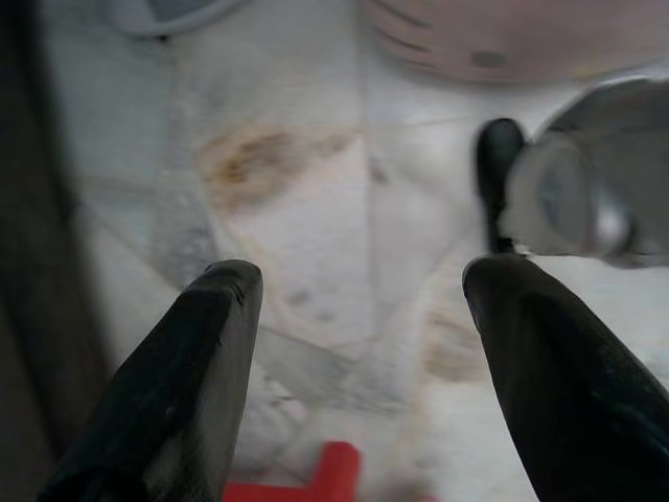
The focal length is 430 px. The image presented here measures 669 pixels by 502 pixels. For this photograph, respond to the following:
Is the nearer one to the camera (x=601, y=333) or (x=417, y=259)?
(x=601, y=333)

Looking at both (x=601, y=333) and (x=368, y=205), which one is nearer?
(x=601, y=333)

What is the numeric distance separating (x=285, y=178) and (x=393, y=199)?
0.161 m

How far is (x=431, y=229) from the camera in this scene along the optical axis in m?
0.601

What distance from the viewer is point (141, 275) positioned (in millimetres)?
725

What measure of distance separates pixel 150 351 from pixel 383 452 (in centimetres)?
71.1

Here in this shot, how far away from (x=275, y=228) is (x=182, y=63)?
278 millimetres

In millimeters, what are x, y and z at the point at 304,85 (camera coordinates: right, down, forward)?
(-44, -228, 596)

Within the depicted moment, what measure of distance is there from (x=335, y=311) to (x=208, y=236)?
0.761 feet

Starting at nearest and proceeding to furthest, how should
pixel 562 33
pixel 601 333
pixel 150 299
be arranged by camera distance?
pixel 601 333
pixel 562 33
pixel 150 299

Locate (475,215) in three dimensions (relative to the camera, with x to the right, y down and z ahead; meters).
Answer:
(0.192, -0.044, 0.585)

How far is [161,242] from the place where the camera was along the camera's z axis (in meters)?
0.699

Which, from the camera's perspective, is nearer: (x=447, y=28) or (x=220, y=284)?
(x=220, y=284)

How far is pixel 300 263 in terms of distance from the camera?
652 millimetres

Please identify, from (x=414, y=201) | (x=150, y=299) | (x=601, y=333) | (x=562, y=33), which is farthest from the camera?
(x=150, y=299)

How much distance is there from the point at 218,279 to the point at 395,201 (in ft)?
1.760

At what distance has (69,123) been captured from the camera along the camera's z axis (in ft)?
2.383

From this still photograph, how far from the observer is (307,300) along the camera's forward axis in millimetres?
662

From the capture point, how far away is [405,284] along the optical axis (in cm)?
62.5

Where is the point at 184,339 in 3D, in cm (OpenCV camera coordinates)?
(-2.3, 1.4, 6.5)

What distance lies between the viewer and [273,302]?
67.4 centimetres

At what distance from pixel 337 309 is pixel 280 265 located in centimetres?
11.0

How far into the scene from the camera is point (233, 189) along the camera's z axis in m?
0.650
